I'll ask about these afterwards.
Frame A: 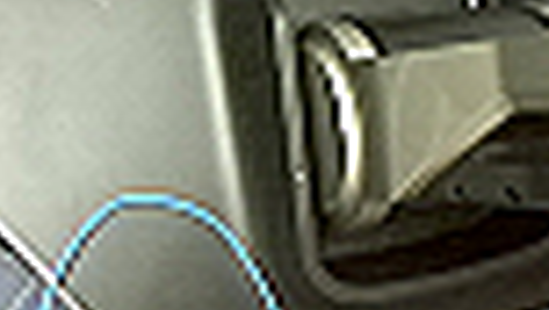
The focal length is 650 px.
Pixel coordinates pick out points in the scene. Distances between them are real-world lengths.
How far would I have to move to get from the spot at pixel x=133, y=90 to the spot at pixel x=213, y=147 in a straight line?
5.8 cm.

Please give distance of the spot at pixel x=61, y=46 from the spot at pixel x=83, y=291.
13.9 cm.

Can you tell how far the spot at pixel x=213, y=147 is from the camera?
39.2 cm.

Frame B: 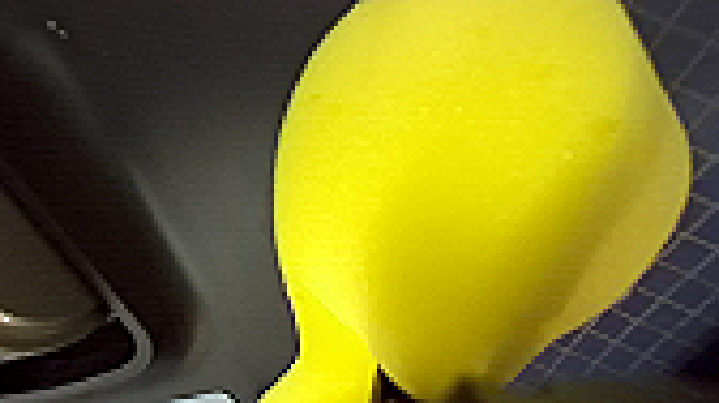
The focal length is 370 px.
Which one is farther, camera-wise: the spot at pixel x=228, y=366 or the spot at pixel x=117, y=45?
The spot at pixel x=228, y=366.

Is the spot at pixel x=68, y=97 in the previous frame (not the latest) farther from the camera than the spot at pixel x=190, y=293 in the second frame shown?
Yep.

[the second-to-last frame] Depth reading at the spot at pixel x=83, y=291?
36.5 cm.

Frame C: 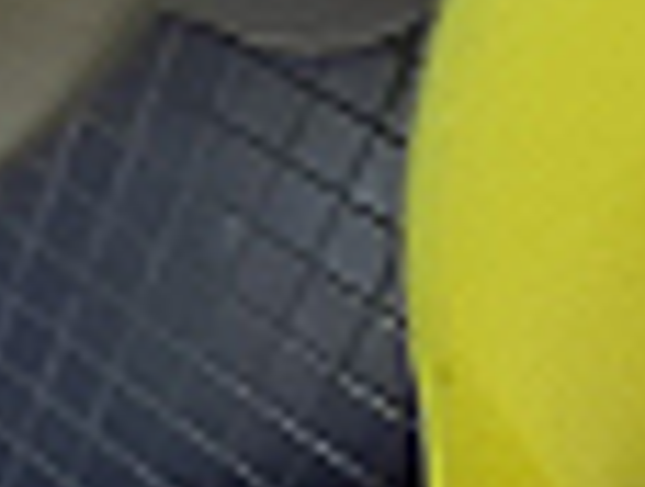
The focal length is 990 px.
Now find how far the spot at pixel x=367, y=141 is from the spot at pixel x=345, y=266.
8.3 cm.

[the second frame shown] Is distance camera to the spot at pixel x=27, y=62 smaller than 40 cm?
Yep.

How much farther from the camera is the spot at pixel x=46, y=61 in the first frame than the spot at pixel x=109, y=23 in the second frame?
17.8 cm.

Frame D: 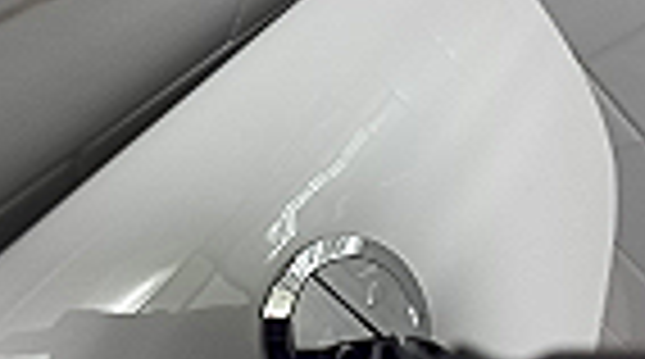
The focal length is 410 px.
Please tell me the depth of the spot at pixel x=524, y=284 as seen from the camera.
17.0 cm.

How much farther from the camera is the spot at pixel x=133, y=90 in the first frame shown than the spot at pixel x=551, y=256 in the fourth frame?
20.3 cm.

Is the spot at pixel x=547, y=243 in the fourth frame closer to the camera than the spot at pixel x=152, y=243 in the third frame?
Yep.

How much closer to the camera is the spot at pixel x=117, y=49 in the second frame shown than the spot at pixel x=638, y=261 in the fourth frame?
17.0 cm.

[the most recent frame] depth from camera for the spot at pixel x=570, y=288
17.9 cm.

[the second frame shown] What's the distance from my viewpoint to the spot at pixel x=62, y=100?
20.3 cm.

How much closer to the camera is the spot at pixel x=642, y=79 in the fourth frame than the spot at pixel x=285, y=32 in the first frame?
8.7 cm.

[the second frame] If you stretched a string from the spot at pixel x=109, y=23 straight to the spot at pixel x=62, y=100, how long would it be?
5.1 cm.

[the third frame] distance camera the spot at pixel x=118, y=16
23.2 cm.

